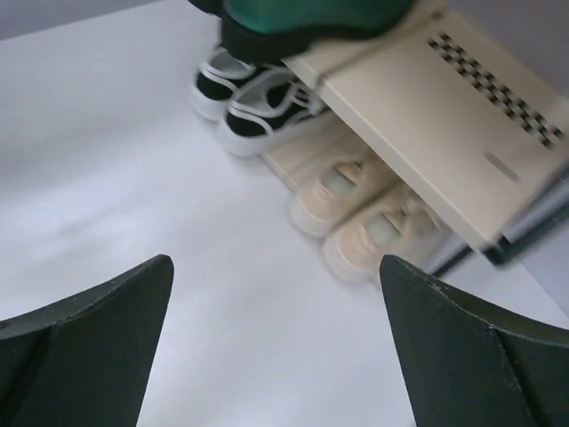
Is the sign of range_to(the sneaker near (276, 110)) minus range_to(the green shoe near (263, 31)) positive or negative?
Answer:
positive
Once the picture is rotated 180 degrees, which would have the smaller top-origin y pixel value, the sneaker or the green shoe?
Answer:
the sneaker
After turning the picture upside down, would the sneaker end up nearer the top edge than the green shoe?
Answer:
yes
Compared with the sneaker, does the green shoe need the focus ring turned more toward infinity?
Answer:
no
